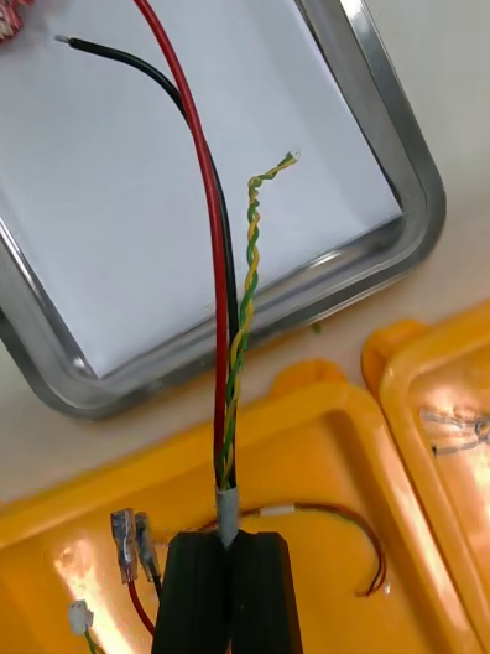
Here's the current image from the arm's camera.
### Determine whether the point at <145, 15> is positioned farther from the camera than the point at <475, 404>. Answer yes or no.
no

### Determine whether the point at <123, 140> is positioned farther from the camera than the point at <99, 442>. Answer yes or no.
no

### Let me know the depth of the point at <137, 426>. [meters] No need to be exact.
0.32 m

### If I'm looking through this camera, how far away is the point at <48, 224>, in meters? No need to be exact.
0.29 m

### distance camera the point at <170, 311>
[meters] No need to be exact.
0.30 m

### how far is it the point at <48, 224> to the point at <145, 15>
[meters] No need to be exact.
0.13 m

